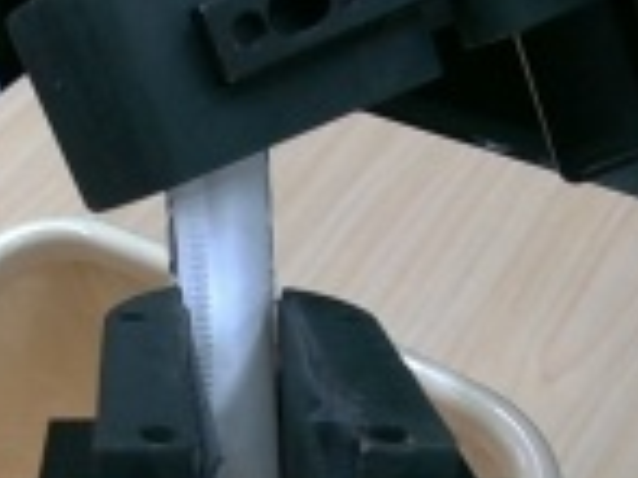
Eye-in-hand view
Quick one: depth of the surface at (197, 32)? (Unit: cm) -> 9.6 cm
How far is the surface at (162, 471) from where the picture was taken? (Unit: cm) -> 7.3 cm
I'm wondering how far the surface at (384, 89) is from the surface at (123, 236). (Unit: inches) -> 6.2 in
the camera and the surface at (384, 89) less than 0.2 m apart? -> yes
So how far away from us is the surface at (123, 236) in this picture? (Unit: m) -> 0.247 m
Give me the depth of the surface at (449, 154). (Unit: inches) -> 20.2 in
